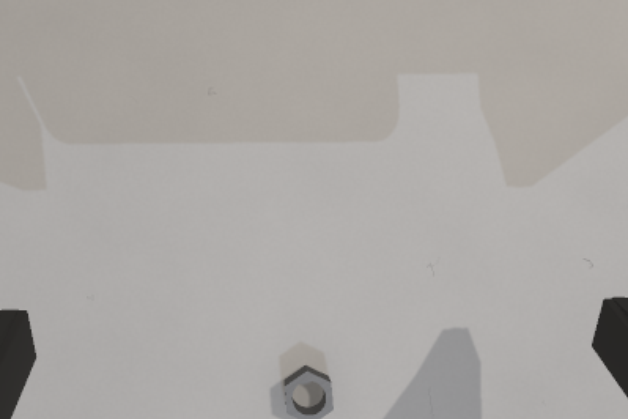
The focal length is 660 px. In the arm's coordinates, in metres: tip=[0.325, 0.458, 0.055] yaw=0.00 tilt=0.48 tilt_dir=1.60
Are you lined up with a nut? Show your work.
Nut: at (309, 411)
Spot straight below the gripper: (304, 298)
Gap right in the picture ≈ 0.000 m
Gap up in the picture ≈ -0.023 m
Picture right, in the arm's axes = (cos(yaw), sin(yaw)) = (cos(0.00), sin(0.00)) = (1.000, 0.000)
Picture up, in the arm's axes = (-sin(yaw), cos(yaw)) = (0.000, 1.000)
Move = gap right * picture right + gap up * picture up = 0.000 * (1.000, 0.000) + (-0.023) * (0.000, 1.000) = (0.000, -0.023) m
Target = tip + move = (0.325, 0.458) + (0.000, -0.023) = (0.325, 0.435) m
Length of the move = sqrt(0.000^2 + (-0.023)^2) = 0.023 m
Lined up (within 0.02 m)? 0.023 >= 0.02, so no
